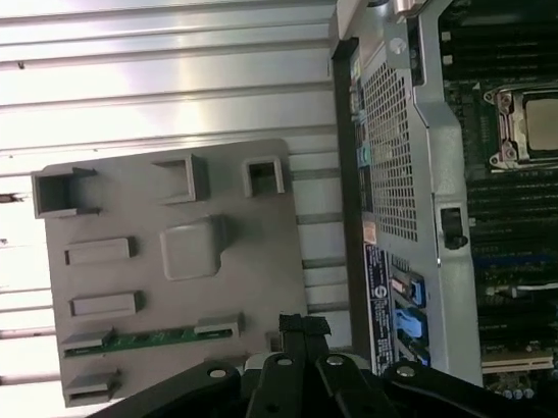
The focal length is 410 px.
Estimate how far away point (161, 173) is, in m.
0.350
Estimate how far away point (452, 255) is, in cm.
19.2
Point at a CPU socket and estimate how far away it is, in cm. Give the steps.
Pixel: (545, 117)
Edges: (540, 84), (547, 167)
Span in pixels = √((547 − 540)² + (167 − 84)²) = 83 px
Actual span ≈ 7.2 cm
Distance = focal length × actual span ÷ span in pixels = 410 × 7.2 ÷ 83 = 35.6 cm
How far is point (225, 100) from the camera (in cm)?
36.2
